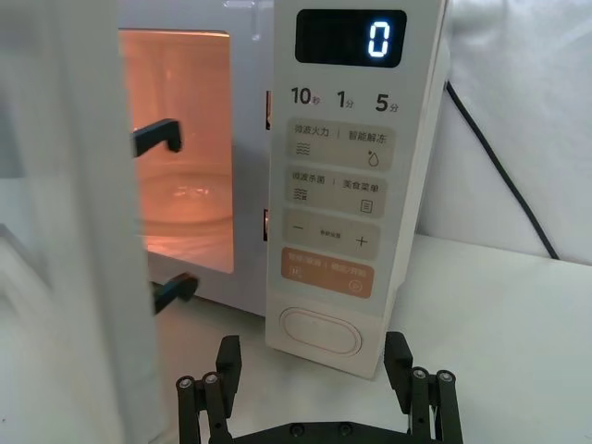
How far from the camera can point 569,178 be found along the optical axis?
1.335ft

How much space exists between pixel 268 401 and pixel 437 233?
344mm

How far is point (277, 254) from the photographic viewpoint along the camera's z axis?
0.23 meters

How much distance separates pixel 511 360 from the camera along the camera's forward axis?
0.29 metres

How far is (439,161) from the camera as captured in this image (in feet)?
1.52

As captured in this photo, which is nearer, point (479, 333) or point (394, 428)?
point (394, 428)

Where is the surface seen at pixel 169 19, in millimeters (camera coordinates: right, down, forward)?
(-71, -115, 203)

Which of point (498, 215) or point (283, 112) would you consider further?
point (498, 215)

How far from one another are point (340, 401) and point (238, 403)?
69 millimetres

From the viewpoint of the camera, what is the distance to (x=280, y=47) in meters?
0.19

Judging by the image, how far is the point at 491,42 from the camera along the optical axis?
38.9 cm

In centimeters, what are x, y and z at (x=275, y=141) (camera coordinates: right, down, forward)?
(-1.1, -4.7, 20.5)

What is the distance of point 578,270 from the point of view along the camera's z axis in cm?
42.2

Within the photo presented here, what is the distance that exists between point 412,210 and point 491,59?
0.29 m

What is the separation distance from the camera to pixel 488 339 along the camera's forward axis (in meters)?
0.31

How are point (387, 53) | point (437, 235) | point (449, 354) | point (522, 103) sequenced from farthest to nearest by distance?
point (437, 235)
point (522, 103)
point (449, 354)
point (387, 53)

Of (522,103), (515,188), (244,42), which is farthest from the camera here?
(515,188)

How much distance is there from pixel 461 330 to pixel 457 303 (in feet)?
0.14

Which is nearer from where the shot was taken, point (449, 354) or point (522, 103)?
point (449, 354)

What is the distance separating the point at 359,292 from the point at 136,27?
8.11 inches

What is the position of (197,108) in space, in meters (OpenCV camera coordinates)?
(-0.138, -0.164, 0.514)

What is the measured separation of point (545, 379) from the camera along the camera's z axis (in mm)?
272

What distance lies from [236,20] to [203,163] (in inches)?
14.45
